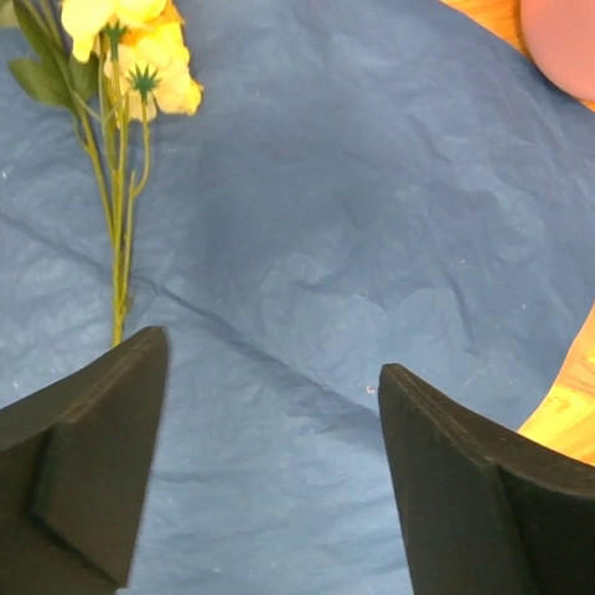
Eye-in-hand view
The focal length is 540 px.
From the end effector fingertips to the yellow flower at x=151, y=52 it is 23 centimeters.
